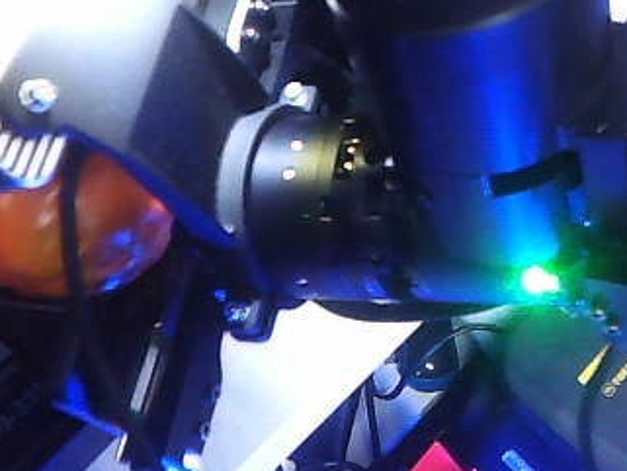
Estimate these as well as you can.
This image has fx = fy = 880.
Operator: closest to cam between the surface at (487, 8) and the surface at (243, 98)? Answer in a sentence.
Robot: It looks like the surface at (487, 8) is nearer.
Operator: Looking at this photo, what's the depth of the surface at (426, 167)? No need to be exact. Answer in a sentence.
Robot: It's roughly 20cm from the lens.
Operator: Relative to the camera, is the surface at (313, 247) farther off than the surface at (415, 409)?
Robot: No.
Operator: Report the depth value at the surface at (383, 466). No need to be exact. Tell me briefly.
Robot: 78cm, roughly.
